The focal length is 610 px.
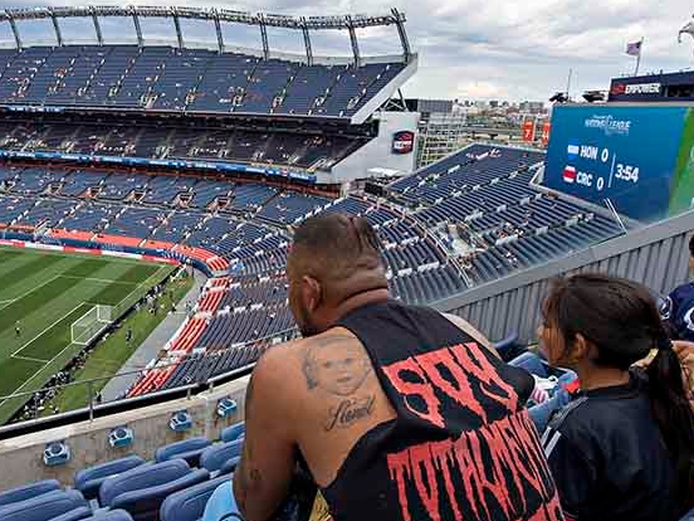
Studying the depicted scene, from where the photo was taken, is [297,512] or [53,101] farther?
[53,101]

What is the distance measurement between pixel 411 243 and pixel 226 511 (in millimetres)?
22210

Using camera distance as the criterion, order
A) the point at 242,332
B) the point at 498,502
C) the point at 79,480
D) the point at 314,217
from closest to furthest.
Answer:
the point at 498,502
the point at 314,217
the point at 79,480
the point at 242,332

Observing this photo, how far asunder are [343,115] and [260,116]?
622 centimetres

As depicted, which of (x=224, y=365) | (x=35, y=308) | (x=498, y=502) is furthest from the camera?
(x=35, y=308)

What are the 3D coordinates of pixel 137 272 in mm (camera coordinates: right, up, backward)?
(-10851, -610, -30607)

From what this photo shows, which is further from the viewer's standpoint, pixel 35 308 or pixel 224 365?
pixel 35 308

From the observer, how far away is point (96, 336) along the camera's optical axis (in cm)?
2181

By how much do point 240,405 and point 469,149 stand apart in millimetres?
29400

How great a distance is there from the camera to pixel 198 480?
3774 mm

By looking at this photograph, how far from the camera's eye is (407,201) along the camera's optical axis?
31.1m

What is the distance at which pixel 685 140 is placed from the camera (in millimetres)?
12941

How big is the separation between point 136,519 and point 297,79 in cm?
4263

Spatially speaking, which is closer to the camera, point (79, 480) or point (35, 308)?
point (79, 480)

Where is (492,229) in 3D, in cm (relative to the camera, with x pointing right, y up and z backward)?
(427, 89, -1868)

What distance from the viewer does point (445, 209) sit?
25.8 m

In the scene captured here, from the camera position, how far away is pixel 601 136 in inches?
636

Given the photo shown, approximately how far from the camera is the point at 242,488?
1702 millimetres

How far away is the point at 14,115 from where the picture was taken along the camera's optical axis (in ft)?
157

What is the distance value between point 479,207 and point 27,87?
4012cm

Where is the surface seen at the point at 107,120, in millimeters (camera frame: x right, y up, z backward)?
(-19083, 11153, -47414)

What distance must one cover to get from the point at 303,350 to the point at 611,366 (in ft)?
4.18

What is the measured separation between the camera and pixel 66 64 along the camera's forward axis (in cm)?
4849
